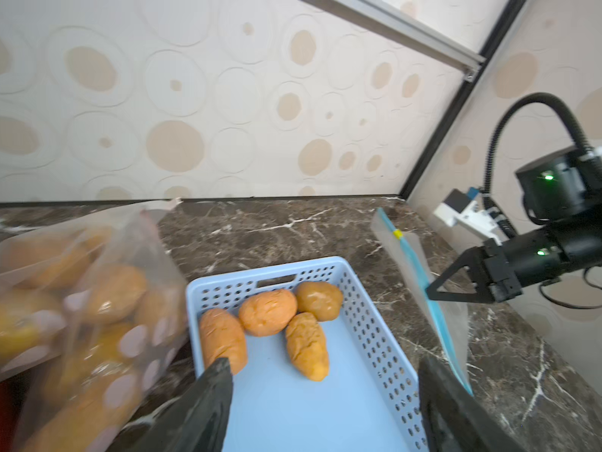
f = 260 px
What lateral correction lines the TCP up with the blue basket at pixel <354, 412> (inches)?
1.6 to the right

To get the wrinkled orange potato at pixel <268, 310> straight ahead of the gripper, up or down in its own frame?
down

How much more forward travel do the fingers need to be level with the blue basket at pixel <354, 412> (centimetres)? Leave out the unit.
14.6

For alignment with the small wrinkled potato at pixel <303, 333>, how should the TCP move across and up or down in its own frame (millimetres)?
30 to the left; 204 down

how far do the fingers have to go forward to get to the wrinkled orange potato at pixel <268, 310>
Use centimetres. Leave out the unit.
21.1

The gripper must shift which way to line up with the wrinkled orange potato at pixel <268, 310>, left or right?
left

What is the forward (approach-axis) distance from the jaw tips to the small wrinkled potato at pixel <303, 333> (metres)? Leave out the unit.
0.197

